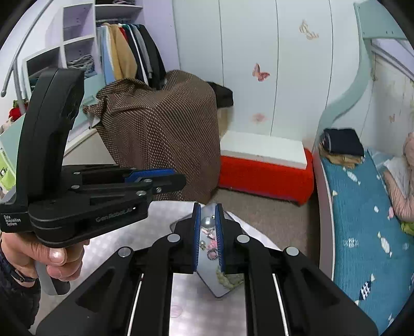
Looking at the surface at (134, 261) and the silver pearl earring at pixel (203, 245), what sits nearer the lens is the surface at (134, 261).
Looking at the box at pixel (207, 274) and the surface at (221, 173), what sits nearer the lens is the box at pixel (207, 274).
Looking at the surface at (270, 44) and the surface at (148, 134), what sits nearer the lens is the surface at (148, 134).
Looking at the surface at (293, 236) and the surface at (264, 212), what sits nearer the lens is the surface at (293, 236).
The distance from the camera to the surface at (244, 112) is 1172 mm.
